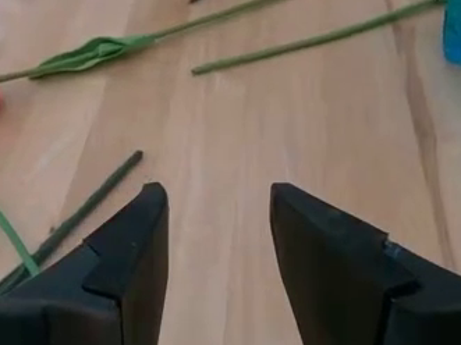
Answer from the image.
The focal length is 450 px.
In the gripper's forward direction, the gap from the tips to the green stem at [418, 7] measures 9.1 inches.
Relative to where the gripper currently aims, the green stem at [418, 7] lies 6.3 inches to the right and 1.2 inches up.
